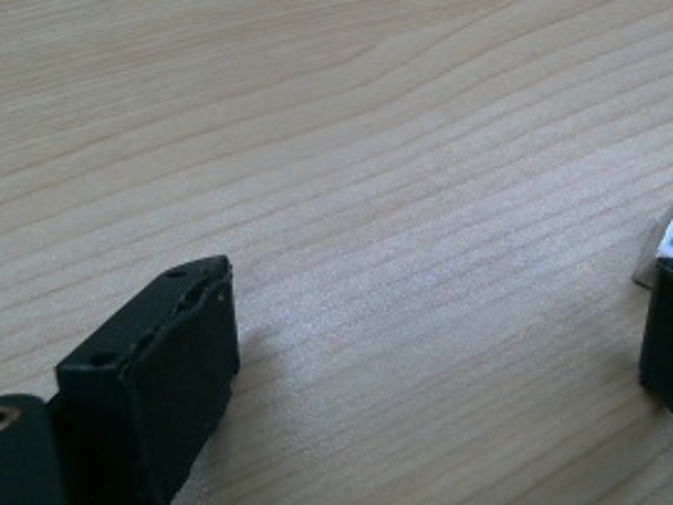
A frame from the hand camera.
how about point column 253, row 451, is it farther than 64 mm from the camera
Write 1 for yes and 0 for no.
1
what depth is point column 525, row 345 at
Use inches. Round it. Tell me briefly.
In camera coordinates, point column 525, row 345 has a depth of 4 in.
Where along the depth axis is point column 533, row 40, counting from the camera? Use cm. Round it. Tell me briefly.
Measured from the camera, point column 533, row 40 is 14 cm away.
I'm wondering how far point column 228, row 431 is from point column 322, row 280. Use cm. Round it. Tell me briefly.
Point column 322, row 280 and point column 228, row 431 sit about 3 cm from each other.
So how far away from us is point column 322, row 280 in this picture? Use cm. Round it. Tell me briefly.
In this image, the depth of point column 322, row 280 is roughly 11 cm.
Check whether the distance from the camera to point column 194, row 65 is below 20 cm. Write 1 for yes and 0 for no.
1
